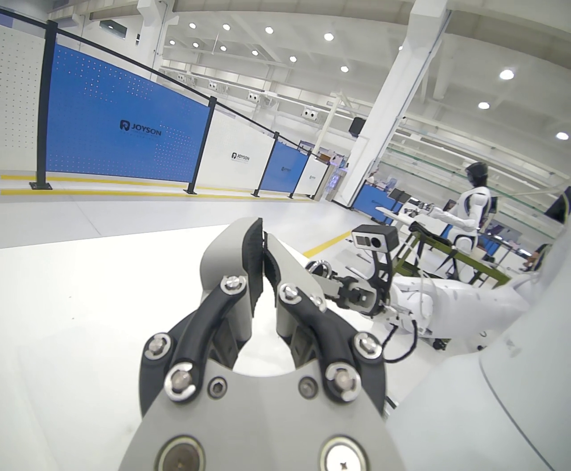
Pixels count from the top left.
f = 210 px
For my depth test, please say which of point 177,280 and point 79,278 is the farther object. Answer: When point 177,280 and point 79,278 are compared by camera distance, the farther is point 177,280.
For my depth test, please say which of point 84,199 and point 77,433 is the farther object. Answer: When point 84,199 and point 77,433 are compared by camera distance, the farther is point 84,199.
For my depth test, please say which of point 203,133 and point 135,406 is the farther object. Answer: When point 203,133 and point 135,406 are compared by camera distance, the farther is point 203,133.
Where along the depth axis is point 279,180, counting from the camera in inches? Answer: The estimated depth of point 279,180 from the camera is 172.4 in.
